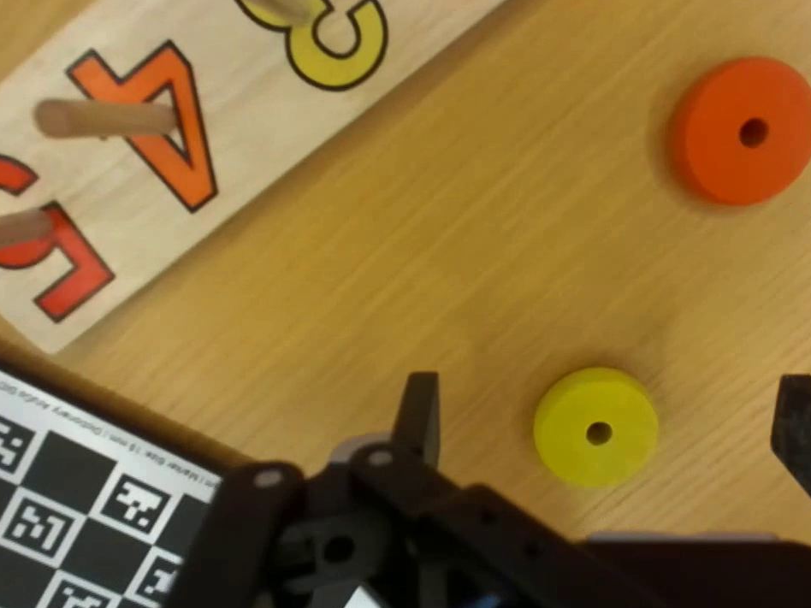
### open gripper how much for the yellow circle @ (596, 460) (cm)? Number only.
4

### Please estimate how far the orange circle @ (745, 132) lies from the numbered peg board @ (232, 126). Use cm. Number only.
13

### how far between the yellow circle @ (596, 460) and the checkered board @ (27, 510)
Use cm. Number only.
16

